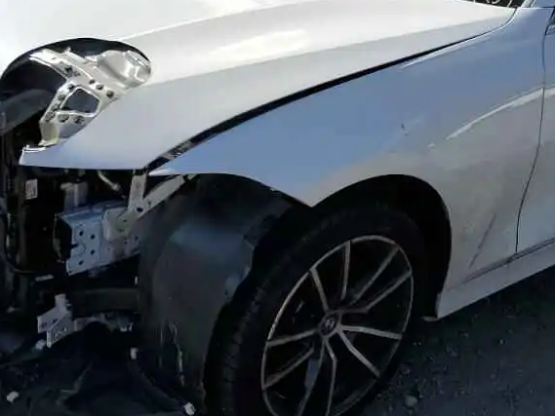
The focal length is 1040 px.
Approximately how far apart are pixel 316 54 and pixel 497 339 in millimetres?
1436

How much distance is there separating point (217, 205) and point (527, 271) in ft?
4.25

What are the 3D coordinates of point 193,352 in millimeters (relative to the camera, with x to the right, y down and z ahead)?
(-219, 379, 2792)

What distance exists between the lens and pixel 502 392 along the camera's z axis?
352 cm

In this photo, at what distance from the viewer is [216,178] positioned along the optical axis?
2835 millimetres

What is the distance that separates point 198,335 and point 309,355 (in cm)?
41

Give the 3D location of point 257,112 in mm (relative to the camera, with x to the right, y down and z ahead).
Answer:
(-52, -247, 2693)

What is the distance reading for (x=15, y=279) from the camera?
2928mm

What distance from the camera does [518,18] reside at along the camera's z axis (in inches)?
127

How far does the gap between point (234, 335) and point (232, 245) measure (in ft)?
0.85

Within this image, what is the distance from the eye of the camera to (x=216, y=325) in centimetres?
276

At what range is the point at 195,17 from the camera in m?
3.14

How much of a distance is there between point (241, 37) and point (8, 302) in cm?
100

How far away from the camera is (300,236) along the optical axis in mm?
2809

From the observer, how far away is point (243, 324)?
2788 mm

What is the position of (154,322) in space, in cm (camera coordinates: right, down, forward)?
(-33, 31, 284)

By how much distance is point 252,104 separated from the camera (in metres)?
2.70

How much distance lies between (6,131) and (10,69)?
221 mm
